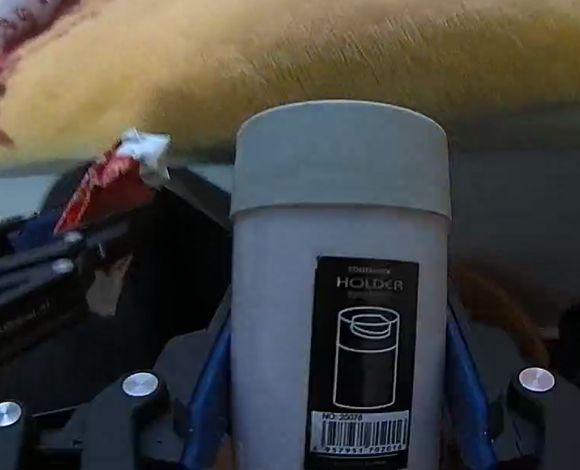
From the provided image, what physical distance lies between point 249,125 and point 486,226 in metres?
0.262

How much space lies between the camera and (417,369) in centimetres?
8.9

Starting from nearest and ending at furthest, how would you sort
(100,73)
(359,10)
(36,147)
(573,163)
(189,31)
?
(359,10), (573,163), (189,31), (100,73), (36,147)

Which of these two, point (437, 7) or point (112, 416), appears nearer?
point (112, 416)

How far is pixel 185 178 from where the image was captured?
392mm

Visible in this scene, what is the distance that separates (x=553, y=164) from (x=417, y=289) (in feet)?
0.633

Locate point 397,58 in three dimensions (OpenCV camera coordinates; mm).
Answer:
(44, -73, 182)

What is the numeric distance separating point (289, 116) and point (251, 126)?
0.011 meters

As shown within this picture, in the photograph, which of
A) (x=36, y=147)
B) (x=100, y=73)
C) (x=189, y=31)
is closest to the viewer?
(x=189, y=31)

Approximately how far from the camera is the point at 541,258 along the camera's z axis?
1.079 feet

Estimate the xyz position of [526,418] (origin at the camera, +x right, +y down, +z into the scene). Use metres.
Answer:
(0.040, 0.034, 0.072)

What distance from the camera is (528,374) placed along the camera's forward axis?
76 millimetres

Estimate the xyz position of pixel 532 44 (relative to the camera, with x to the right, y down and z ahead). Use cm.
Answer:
(9.1, -7.1, 15.1)

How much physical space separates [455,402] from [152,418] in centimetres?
5.9

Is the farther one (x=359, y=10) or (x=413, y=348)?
(x=359, y=10)

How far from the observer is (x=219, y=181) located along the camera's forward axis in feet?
1.255

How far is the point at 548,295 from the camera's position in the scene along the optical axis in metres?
0.380

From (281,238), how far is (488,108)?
0.135 metres

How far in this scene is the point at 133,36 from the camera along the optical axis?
30.0cm

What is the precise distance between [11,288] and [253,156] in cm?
9.2

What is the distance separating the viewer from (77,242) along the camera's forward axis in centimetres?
16.2

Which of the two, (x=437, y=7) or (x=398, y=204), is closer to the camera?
(x=398, y=204)

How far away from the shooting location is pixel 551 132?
0.192m
